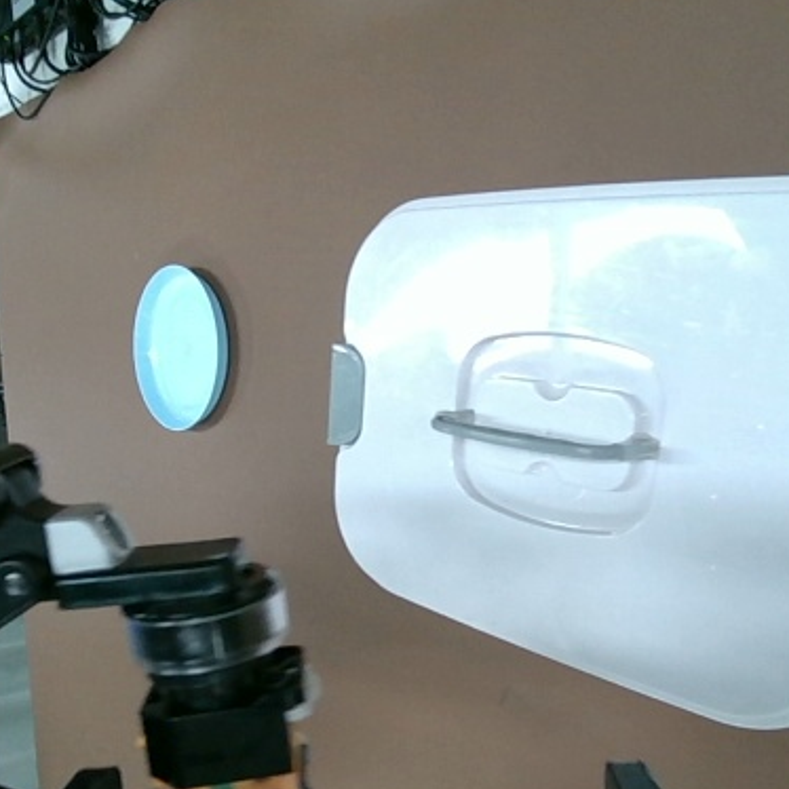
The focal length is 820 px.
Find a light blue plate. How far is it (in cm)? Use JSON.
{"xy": [182, 340], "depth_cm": 92.0}
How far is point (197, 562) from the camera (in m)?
0.15
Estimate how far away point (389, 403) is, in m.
0.49
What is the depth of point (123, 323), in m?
1.04
